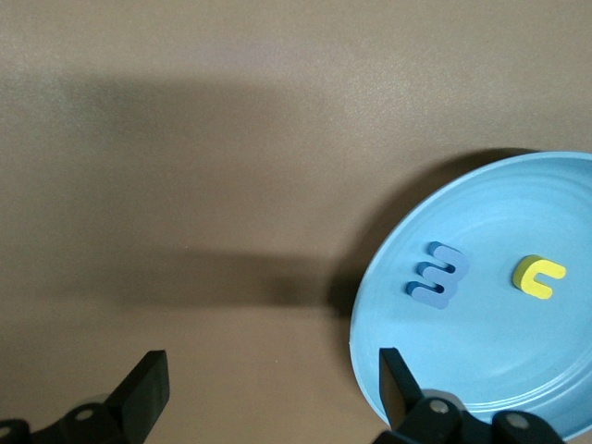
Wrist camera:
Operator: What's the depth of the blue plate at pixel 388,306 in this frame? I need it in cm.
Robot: 21.6 cm from the camera.
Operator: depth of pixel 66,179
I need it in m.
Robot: I'd say 0.189 m.
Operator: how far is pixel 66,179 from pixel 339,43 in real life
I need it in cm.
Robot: Looks like 15.9 cm.
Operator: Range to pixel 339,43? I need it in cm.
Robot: About 17.7 cm from the camera.
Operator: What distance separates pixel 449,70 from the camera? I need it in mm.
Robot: I'd say 184 mm.
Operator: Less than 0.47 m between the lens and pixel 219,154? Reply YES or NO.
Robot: YES.
